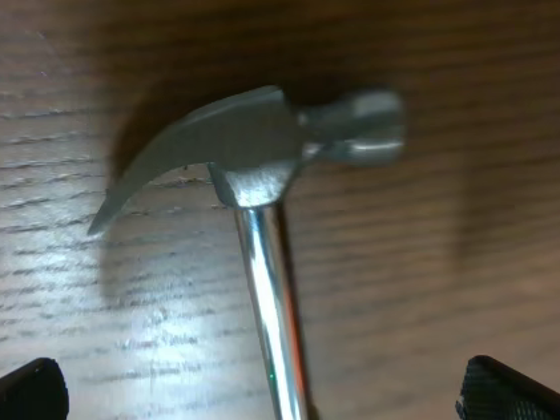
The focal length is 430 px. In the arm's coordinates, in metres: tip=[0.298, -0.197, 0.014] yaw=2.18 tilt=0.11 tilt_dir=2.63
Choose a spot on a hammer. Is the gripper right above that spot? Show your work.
Hammer: pixel (265, 263)
Spot straight below the gripper: (246, 326)
Offset right in the image ≈ 0.005 m
Offset up in the image ≈ 0.021 m
Image right, in the arm's axes = (cos(yaw), sin(yaw)) = (cos(2.18), sin(2.18)) = (-0.572, 0.820)
Image up, in the arm's axes = (-sin(yaw), cos(yaw)) = (-0.820, -0.572)
Move = offset right × image right + offset up × image up = 0.005 × (-0.572, 0.820) + 0.021 × (-0.820, -0.572) = (-0.020, -0.008) m
New position = tip + move = (0.298, -0.197) + (-0.020, -0.008) = (0.278, -0.205) m
Distance to move = √((-0.020)² + (-0.008)²) = 0.022 m
Lined up (within 0.02 m)? 0.022 ≥ 0.02, so no
